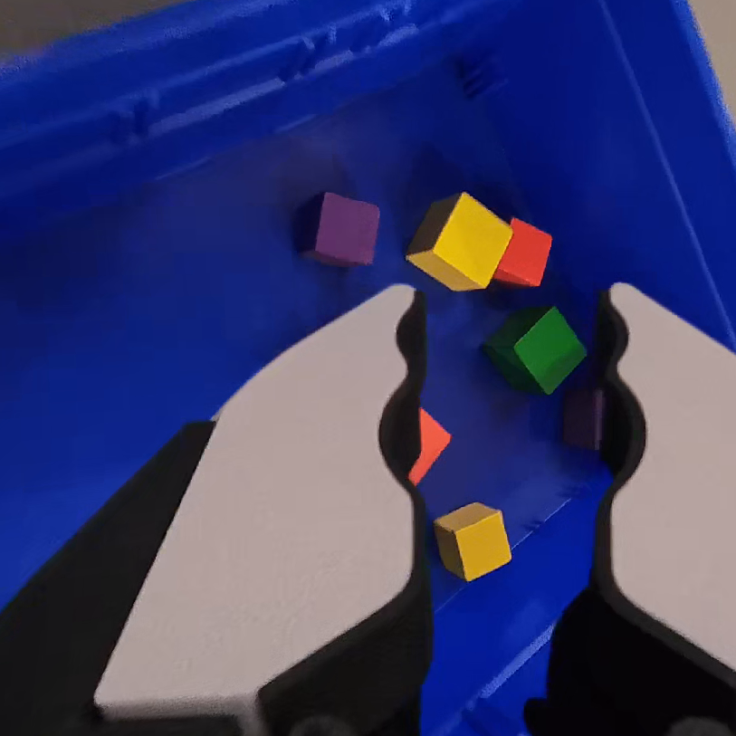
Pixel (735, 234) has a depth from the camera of 215 millimeters.
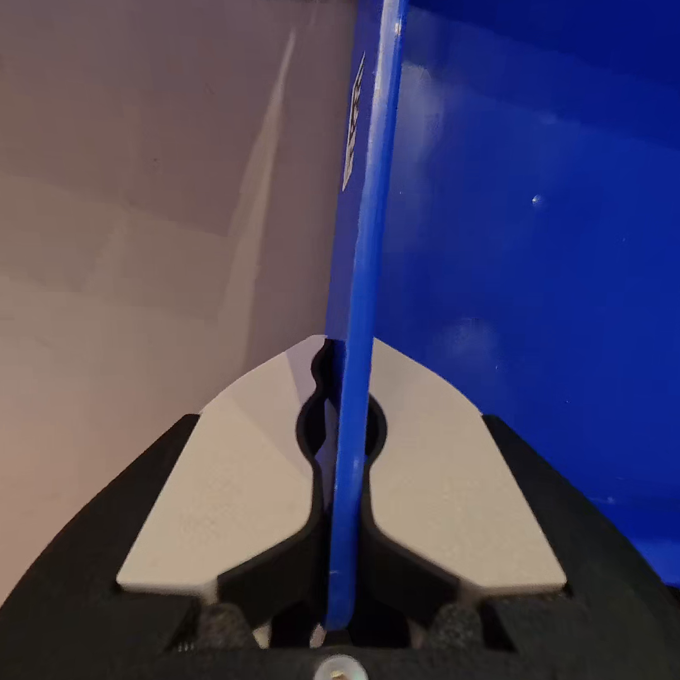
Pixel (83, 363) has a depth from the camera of 171 millimeters.
